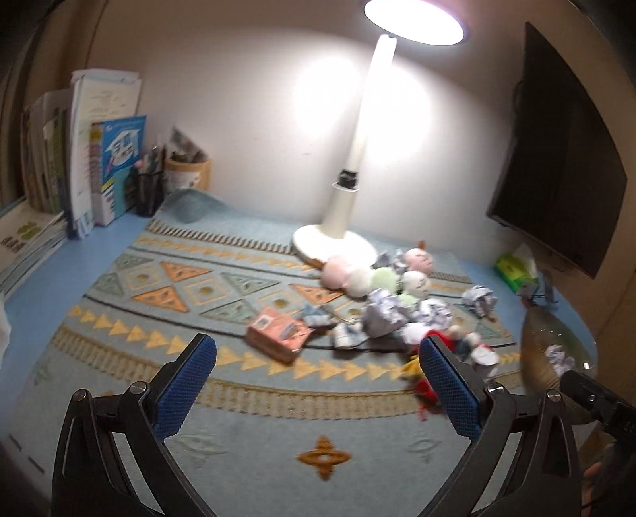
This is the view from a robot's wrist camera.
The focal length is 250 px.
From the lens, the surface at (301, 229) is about 0.464 metres away.
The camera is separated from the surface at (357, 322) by 0.302 metres.
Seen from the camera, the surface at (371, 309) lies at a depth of 0.276 metres.
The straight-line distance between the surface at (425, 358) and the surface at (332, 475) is 0.137 metres.
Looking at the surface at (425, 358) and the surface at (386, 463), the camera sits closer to the surface at (425, 358).
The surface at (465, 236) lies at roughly 0.550 metres from the camera.
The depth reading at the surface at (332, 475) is 0.142 metres.
